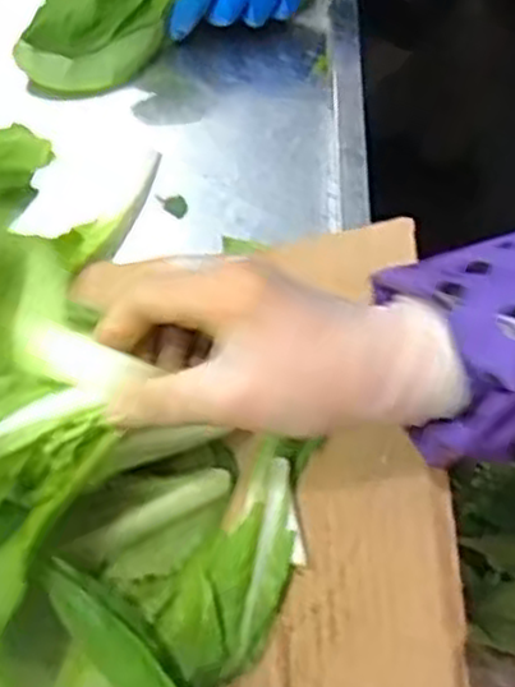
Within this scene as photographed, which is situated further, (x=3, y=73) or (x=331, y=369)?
(x=3, y=73)

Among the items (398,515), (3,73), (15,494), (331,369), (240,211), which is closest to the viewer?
(331,369)

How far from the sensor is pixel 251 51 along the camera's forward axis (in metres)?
0.615

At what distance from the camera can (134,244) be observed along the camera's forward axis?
552 millimetres

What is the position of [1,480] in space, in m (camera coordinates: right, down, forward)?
(-0.103, 0.053, 0.399)

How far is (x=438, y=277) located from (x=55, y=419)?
159 mm

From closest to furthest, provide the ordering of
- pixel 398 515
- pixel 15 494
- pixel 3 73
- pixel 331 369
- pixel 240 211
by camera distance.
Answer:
pixel 331 369
pixel 15 494
pixel 398 515
pixel 240 211
pixel 3 73

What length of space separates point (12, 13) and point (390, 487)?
0.419m

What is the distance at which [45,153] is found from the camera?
1.854ft

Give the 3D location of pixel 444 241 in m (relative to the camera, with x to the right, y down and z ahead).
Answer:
(0.324, -0.176, 1.541)

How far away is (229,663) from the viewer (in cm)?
44.5

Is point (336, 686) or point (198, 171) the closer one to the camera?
point (336, 686)

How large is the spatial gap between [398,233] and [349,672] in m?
0.220

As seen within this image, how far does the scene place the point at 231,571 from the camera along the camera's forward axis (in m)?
0.460

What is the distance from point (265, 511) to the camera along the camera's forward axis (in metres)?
0.466

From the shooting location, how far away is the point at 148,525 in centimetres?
46.8

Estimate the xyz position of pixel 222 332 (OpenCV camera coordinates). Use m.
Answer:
(-0.013, -0.005, 0.355)

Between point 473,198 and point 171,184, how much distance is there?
1.063 meters

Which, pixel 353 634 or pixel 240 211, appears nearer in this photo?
pixel 353 634

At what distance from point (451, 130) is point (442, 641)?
3.931ft

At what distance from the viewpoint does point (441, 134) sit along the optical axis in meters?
1.489

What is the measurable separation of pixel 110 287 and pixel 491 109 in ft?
3.678

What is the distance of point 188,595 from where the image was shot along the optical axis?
45.6 centimetres
